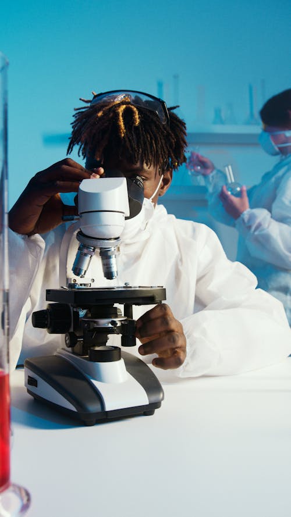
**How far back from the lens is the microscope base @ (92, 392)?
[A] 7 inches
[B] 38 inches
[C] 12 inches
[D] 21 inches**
B

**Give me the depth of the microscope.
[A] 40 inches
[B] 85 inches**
A

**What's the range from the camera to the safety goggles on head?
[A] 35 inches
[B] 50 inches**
B

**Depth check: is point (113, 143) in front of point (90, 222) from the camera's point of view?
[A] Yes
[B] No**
B

